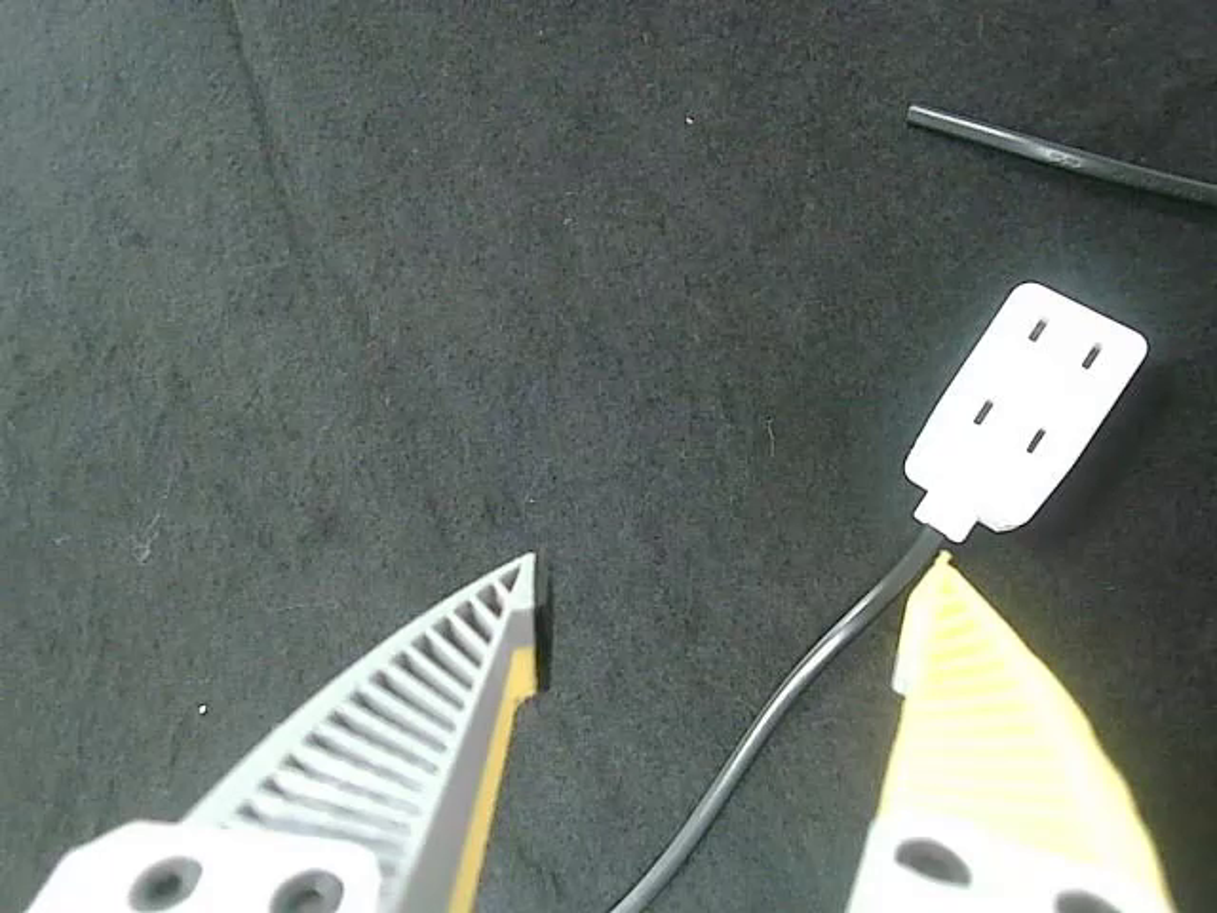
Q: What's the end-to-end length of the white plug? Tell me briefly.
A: Maybe 0.058 m.
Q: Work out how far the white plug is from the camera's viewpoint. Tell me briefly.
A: Approximately 0.189 m.
